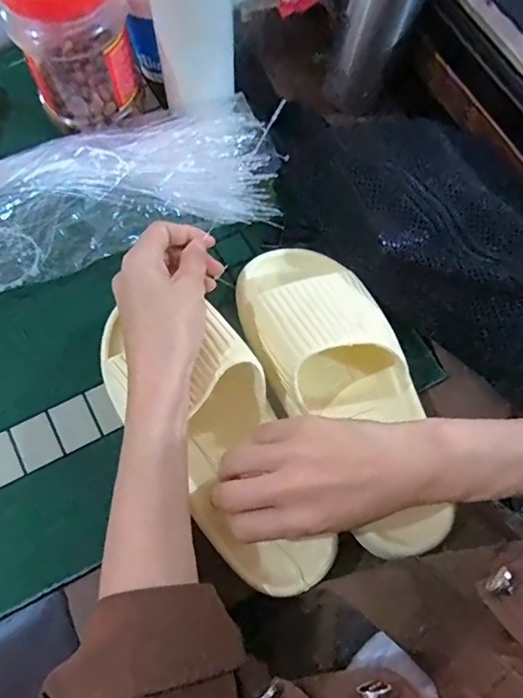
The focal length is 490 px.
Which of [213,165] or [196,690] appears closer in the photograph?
[196,690]

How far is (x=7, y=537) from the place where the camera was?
13.07 inches

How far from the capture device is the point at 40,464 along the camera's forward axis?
355 millimetres

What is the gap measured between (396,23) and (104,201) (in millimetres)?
284

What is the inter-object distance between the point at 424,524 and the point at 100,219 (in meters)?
0.35

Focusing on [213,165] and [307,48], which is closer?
[213,165]

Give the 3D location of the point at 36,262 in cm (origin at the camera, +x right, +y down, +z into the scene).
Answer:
(-19.0, -7.1, 40.7)

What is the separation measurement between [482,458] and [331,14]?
424 millimetres

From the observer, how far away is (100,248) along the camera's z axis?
1.367 ft

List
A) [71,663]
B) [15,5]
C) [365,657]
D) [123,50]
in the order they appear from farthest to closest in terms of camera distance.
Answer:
[123,50]
[15,5]
[365,657]
[71,663]

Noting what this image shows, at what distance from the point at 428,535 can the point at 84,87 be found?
1.509 feet

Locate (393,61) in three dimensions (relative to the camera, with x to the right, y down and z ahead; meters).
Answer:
(0.117, -0.255, 0.459)

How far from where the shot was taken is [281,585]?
1.024ft

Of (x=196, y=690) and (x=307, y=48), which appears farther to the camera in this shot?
(x=307, y=48)

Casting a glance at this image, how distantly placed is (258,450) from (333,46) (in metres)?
0.40

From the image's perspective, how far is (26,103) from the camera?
1.617ft

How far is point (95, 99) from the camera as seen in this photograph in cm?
44.0

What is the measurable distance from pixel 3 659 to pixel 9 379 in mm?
199

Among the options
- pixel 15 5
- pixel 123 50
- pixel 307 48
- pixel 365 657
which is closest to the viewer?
pixel 365 657

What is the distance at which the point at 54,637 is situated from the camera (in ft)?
1.03

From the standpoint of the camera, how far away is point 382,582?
0.31 metres

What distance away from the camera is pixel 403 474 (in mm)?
282

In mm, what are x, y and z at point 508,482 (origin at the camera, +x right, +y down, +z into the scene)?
(144, 79, 284)
